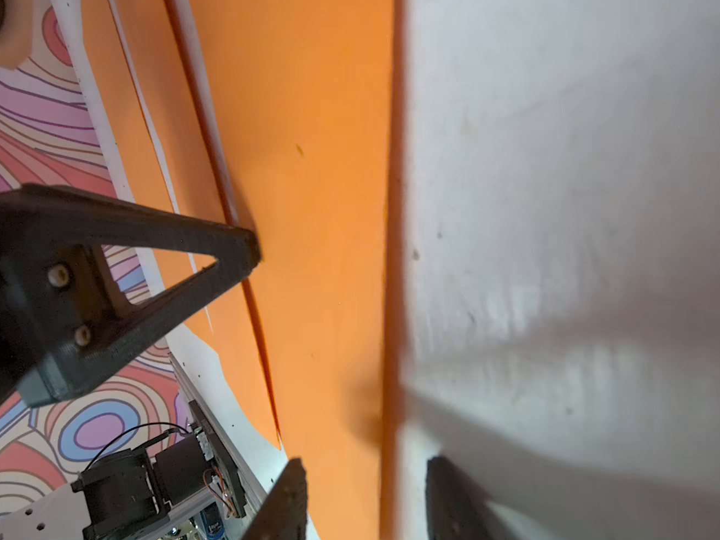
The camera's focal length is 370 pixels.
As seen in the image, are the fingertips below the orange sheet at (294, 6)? Yes.
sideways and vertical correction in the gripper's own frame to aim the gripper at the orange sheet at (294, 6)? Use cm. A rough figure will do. 2 cm to the left and 10 cm up.
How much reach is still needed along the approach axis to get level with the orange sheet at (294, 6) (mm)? Around 33 mm.
